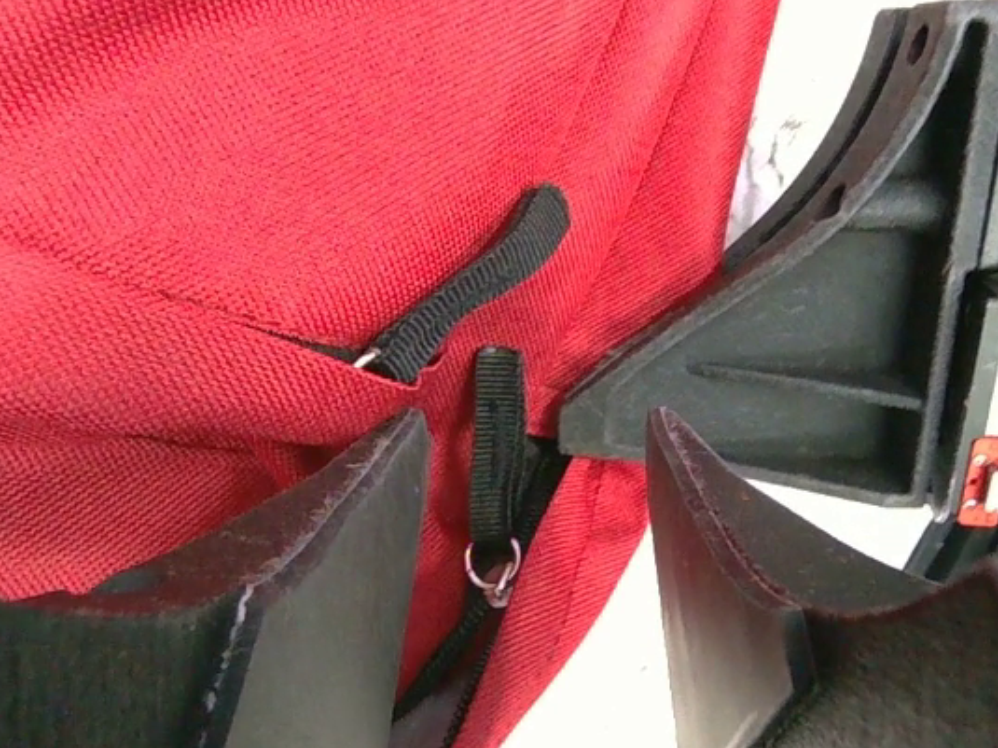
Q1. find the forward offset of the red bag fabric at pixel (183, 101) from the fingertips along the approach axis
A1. ~0.023 meters

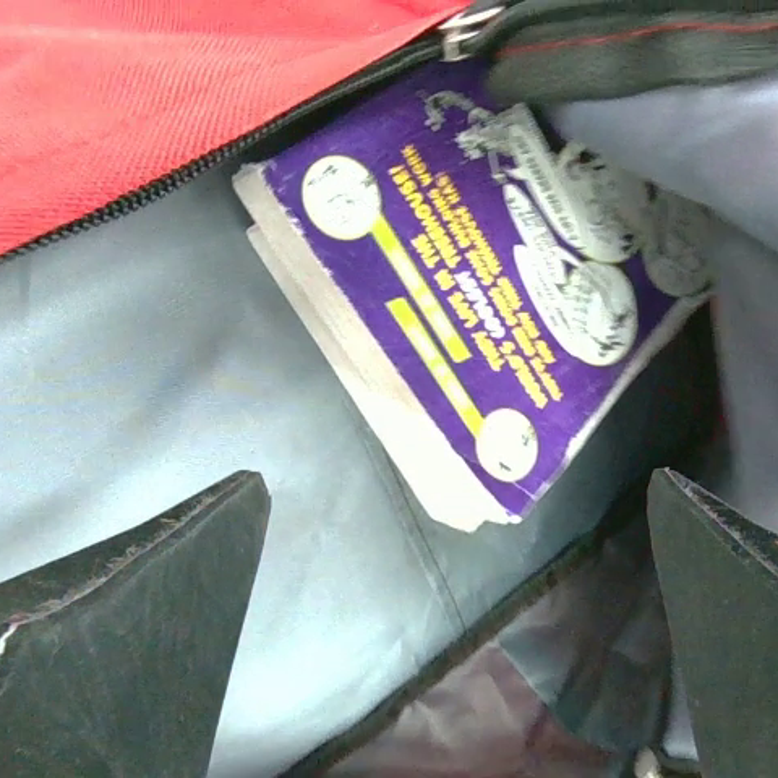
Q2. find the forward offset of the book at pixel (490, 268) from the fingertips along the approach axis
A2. ~0.091 meters

